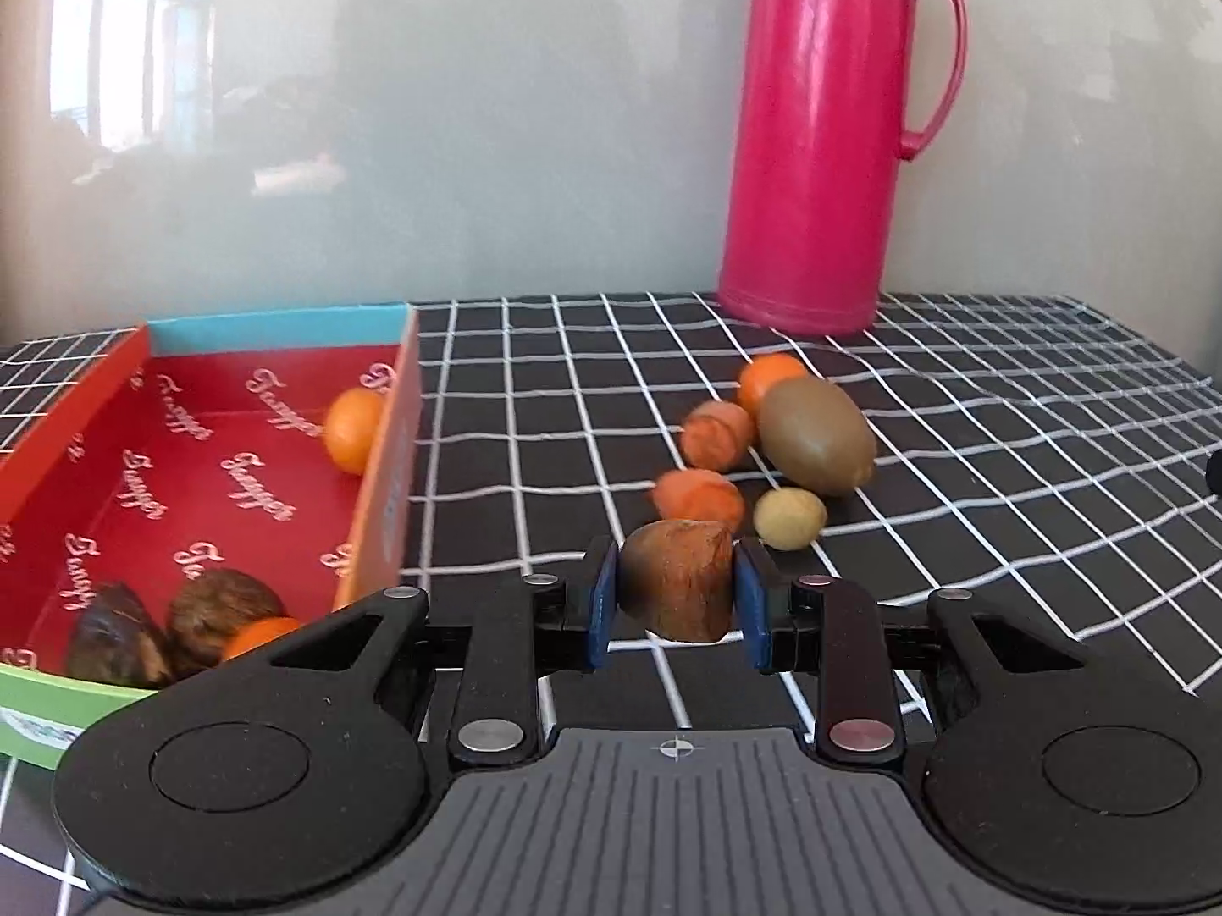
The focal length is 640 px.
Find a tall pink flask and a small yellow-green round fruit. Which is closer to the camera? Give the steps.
Tall pink flask: pixel (835, 96), depth ≈ 39.6 cm
Small yellow-green round fruit: pixel (789, 518), depth ≈ 23.4 cm
Depths: 23.4 < 39.6
Answer: small yellow-green round fruit
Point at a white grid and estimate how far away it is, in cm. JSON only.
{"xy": [1016, 408], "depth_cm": 38.1}
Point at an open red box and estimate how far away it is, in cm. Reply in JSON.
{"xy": [212, 477], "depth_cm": 23.5}
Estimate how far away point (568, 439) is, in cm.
30.6
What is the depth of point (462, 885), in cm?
3.8
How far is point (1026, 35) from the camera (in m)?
0.516
